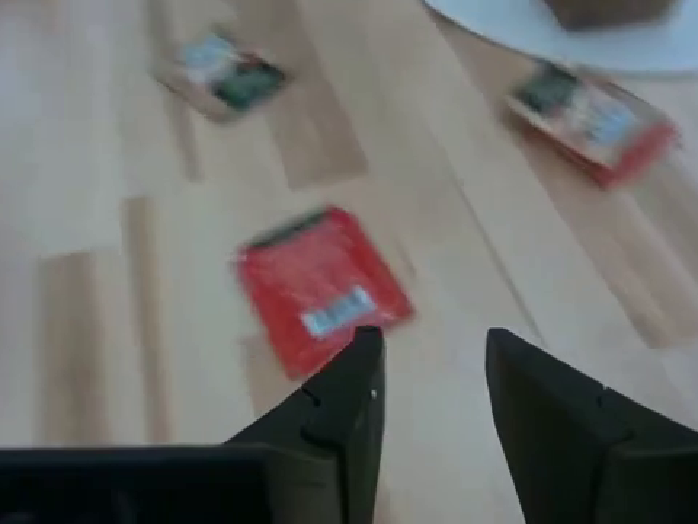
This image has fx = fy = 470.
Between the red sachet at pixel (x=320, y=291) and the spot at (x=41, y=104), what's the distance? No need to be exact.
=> I get 0.23 metres.
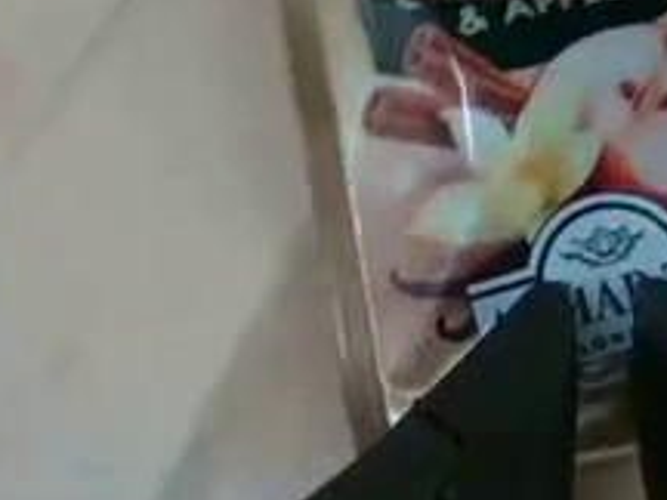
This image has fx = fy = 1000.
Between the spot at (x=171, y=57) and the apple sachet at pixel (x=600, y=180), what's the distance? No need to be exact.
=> I get 0.06 metres.
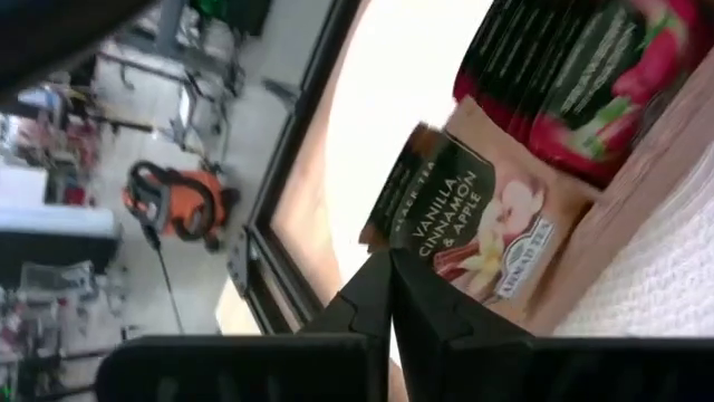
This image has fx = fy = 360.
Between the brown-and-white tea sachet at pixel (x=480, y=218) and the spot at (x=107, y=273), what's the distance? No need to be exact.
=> I get 4.62 metres.
